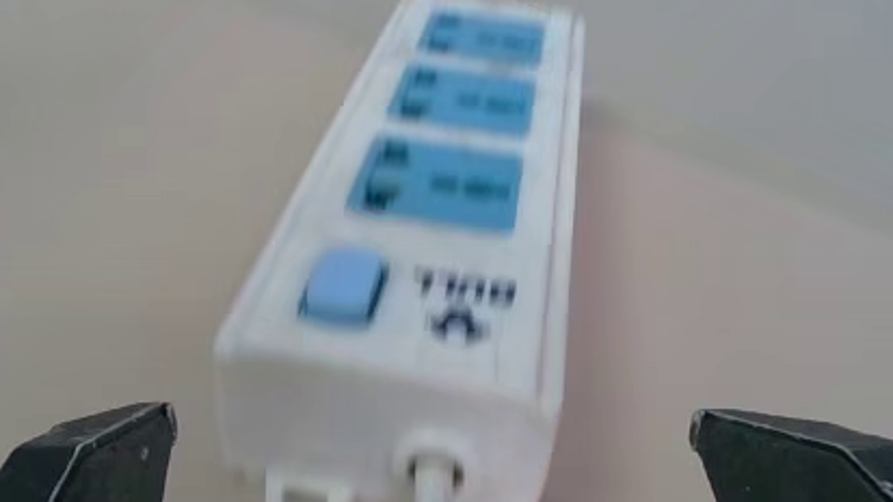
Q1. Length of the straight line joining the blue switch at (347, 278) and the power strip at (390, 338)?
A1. Approx. 1.6 cm.

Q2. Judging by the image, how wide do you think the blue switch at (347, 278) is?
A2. Approx. 1.3 cm.

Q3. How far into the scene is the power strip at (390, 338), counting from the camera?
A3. Approx. 14.9 cm.

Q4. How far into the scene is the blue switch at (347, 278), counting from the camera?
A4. Approx. 15.7 cm.

